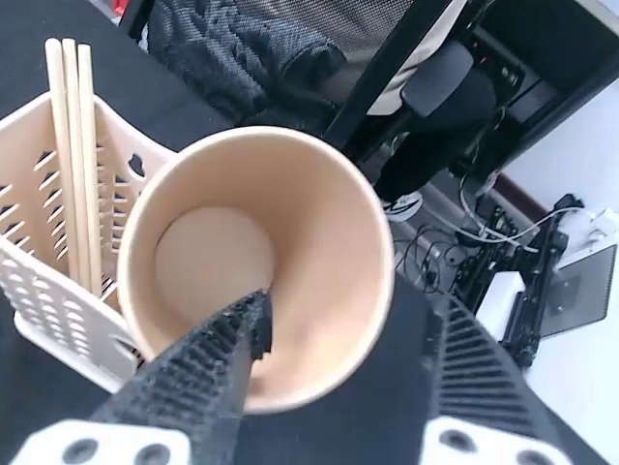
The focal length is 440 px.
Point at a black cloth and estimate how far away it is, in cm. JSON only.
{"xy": [256, 68], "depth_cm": 64.2}
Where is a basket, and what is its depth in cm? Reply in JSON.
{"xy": [75, 325], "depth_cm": 20.5}
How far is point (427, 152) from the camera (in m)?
1.054
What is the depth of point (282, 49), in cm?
61.3
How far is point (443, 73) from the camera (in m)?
0.753
